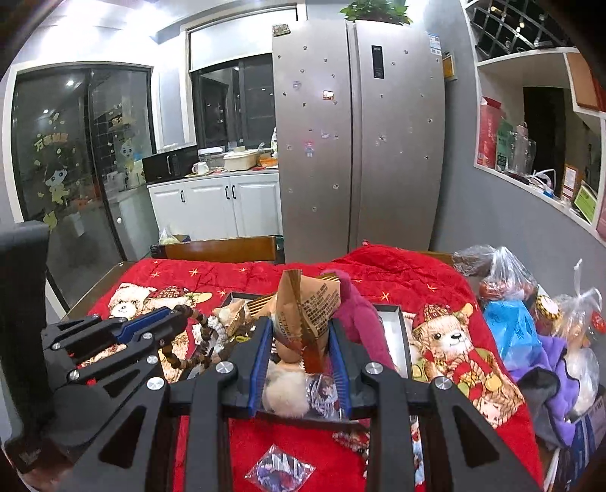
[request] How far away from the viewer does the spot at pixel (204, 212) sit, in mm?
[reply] 1822
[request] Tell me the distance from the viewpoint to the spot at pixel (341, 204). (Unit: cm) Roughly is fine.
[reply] 123
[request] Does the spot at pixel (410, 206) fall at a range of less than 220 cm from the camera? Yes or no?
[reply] yes
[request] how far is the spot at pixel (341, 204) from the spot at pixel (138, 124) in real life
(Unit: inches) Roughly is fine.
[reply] 83
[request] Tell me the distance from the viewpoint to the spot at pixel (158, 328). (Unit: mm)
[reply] 146
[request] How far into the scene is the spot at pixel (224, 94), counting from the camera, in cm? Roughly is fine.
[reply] 171
